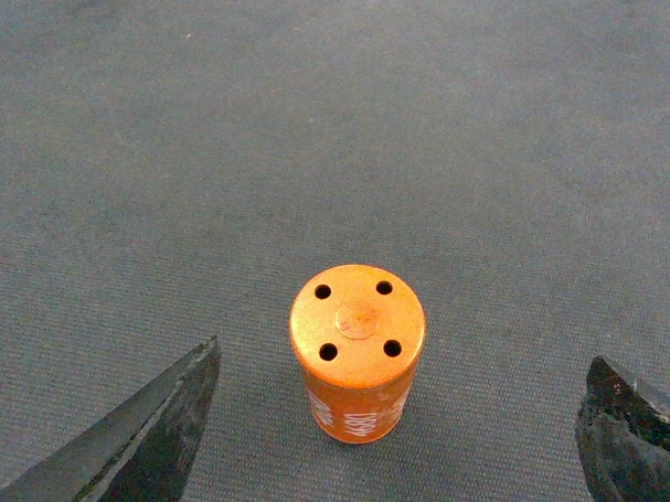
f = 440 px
How far apart, point to point, are the cap @ (x=358, y=353) and the spot at pixel (x=267, y=419)? In cm, please. 9.0 cm.
How far apart, point to point, are the spot at pixel (x=335, y=237) and the spot at pixel (x=612, y=158)? In cm, please. 21.5 cm.
How far apart, point to point, are the spot at pixel (x=426, y=416) and the spot at pixel (x=73, y=334)? In cm, please. 18.6 cm.
